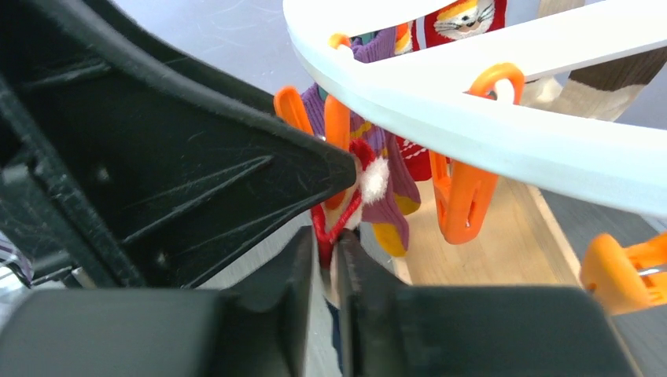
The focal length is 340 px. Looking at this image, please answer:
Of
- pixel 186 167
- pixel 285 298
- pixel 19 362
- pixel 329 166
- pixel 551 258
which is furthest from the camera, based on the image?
pixel 551 258

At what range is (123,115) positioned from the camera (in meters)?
0.083

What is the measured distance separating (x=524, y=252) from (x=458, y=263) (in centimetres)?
10.0

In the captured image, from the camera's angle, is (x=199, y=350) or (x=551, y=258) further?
(x=551, y=258)

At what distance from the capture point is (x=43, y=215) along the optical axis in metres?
0.076

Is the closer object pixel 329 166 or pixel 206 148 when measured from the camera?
pixel 206 148

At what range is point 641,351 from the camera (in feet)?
1.417

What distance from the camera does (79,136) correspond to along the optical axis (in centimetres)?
8.0

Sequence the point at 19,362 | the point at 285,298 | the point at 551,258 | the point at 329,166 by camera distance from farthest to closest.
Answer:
the point at 551,258, the point at 329,166, the point at 285,298, the point at 19,362

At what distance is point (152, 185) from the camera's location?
0.309ft

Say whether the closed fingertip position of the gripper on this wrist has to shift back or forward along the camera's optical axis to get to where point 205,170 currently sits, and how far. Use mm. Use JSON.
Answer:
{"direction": "back", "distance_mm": 50}

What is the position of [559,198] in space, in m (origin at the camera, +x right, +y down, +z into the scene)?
(0.377, 0.009, 0.552)

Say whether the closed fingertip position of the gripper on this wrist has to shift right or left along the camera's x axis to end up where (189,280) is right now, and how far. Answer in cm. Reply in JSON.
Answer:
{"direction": "left", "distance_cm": 4.1}

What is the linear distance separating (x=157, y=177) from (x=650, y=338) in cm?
60.8

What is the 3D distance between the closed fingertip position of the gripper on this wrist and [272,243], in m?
0.476

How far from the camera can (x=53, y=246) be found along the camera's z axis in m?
0.089

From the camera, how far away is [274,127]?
0.333 feet

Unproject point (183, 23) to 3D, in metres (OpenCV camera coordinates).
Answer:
(-0.199, -0.232, 0.461)

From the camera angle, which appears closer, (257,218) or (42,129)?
(42,129)

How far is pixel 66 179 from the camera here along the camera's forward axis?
7.5 centimetres

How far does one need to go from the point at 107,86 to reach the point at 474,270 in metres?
0.536

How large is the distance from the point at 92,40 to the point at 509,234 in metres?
0.579

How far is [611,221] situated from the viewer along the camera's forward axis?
1.701ft

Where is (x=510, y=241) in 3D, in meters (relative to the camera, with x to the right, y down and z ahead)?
(0.283, 0.076, 0.527)

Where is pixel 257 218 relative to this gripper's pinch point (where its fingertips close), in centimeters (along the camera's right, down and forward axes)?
(-2.1, -0.9, -3.5)
